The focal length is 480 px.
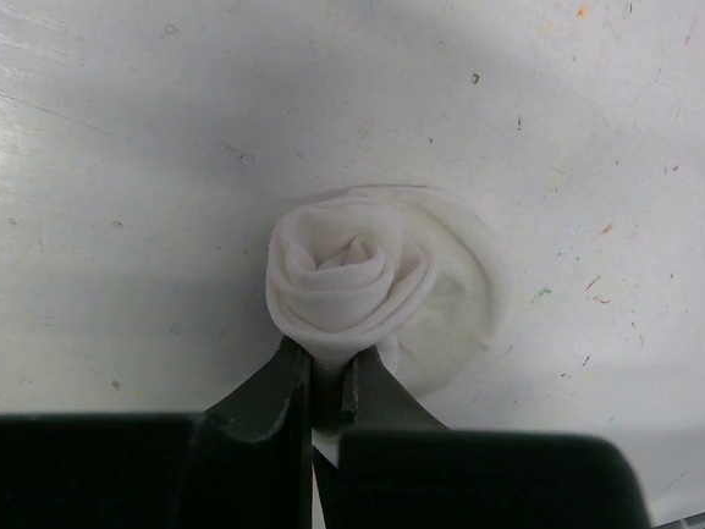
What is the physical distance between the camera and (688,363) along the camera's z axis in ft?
1.00

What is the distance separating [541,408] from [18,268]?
23.9 cm

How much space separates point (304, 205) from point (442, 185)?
0.167 feet

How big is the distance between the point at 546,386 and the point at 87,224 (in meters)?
0.22

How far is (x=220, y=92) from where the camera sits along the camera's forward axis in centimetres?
11.9

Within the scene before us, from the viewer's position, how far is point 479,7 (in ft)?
0.45

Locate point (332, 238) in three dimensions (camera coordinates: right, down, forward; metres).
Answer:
(-0.005, -0.007, 0.134)

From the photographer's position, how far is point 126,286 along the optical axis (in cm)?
13.0

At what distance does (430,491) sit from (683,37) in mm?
212

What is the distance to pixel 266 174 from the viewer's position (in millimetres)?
133

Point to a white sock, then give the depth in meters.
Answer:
(352, 266), 0.124 meters

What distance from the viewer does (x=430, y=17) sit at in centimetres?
13.3

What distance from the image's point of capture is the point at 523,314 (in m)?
0.21

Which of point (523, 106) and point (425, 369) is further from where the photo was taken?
point (425, 369)

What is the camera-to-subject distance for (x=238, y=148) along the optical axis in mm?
127

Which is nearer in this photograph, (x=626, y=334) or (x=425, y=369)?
(x=425, y=369)

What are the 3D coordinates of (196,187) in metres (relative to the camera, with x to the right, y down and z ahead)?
(-0.041, -0.020, 0.127)

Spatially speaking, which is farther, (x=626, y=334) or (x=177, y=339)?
(x=626, y=334)
